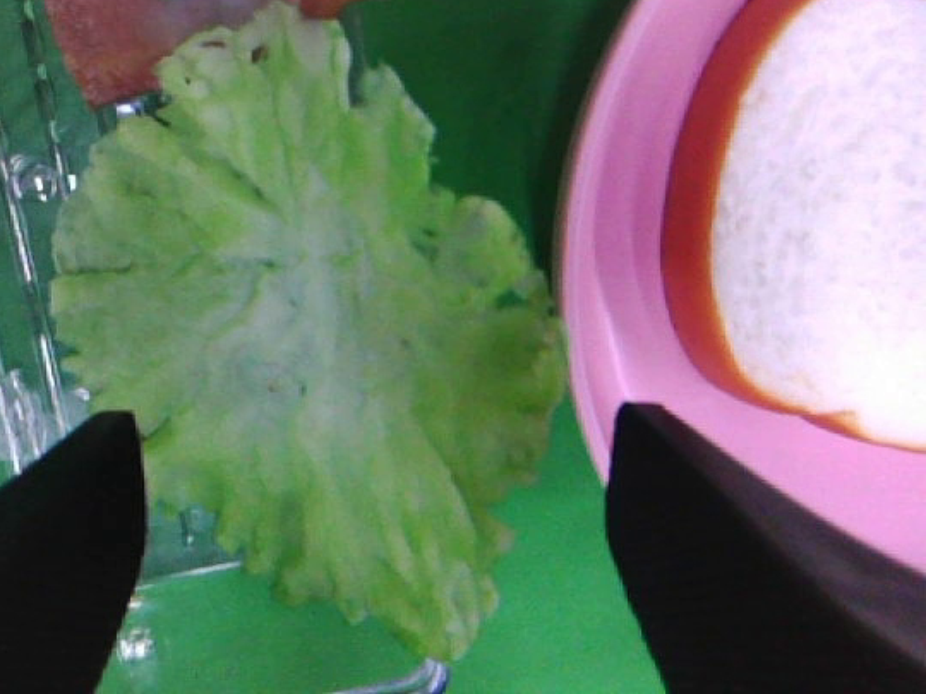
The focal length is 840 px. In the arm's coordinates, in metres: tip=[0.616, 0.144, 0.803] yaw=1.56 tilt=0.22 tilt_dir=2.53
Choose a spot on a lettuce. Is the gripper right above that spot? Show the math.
Lettuce: pixel (294, 388)
Where the gripper would land: (351, 400)
Offset right in the picture ≈ -0.009 m
Offset up in the picture ≈ -0.004 m
Picture right, in the arm's axes = (cos(yaw), sin(yaw)) = (cos(1.56), sin(1.56)) = (0.011, 1.000)
Picture up, in the arm's axes = (-sin(yaw), cos(yaw)) = (-1.000, 0.011)
Move = offset right · picture right + offset up · picture up = -0.009 · (0.011, 1.000) + (-0.004) · (-1.000, 0.011) = (0.004, -0.009) m
Target = tip + move = (0.616, 0.144) + (0.004, -0.009) = (0.620, 0.135) m
Length of the move = √(0.004² + (-0.009)²) = 0.010 m
Lined up (within 0.02 m)? 0.010 < 0.02, so yes
